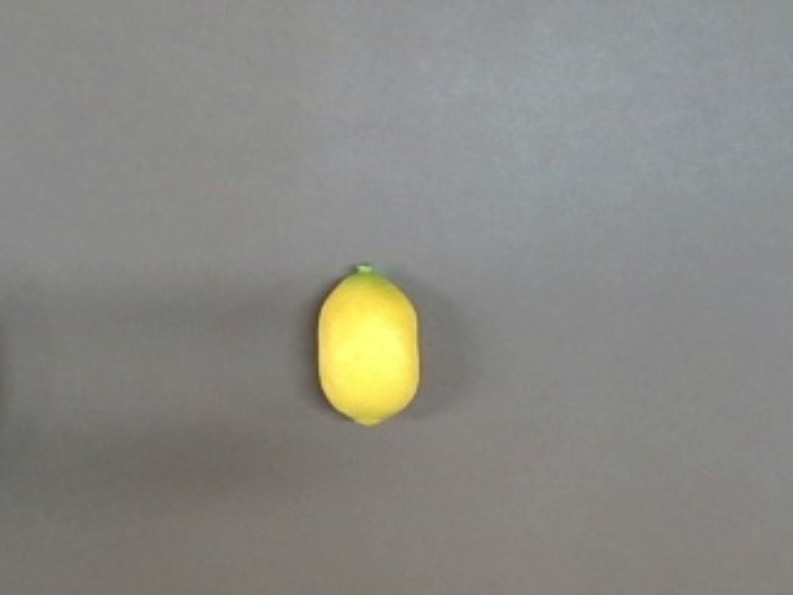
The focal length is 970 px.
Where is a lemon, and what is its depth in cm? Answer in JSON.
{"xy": [365, 320], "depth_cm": 53.9}
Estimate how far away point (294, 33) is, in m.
0.583
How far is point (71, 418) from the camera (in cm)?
62.2
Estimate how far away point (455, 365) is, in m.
0.607
